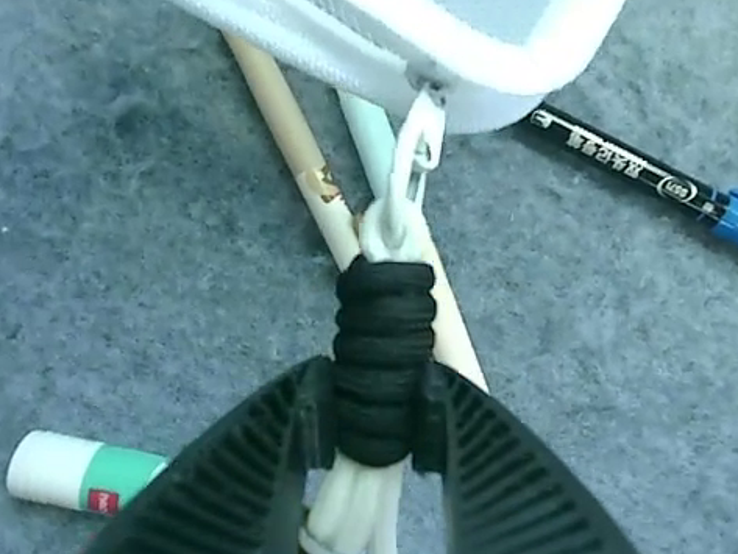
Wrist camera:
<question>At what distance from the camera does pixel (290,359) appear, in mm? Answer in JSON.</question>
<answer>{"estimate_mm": 223}</answer>
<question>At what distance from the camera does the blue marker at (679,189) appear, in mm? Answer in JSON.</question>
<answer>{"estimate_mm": 204}</answer>
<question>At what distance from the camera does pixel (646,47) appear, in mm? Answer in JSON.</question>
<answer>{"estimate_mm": 213}</answer>
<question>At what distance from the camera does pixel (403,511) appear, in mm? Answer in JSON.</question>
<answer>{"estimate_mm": 223}</answer>
